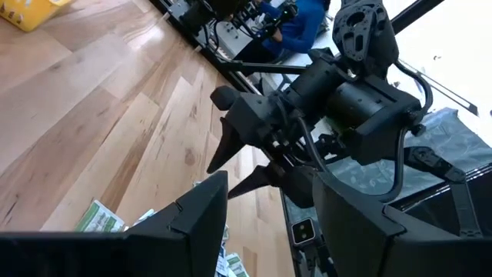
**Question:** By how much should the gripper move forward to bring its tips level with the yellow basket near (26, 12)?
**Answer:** Something like 0.187m.

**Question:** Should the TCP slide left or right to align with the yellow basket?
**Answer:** Confirmed: left.

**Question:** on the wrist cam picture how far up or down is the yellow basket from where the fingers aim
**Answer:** That's 0.093m up, gripper frame.

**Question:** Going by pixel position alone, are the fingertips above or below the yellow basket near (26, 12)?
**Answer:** In the picture, the fingertips are below the yellow basket near (26, 12).

